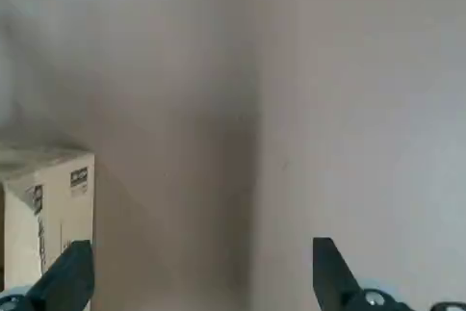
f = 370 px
Is the box at column 4, row 205 positioned to the left or right of the gripper in this frame?
Answer: left
Checking: how far is the box at column 4, row 205 from my camera right now in inches? Leave out the unit.
Answer: 17.5
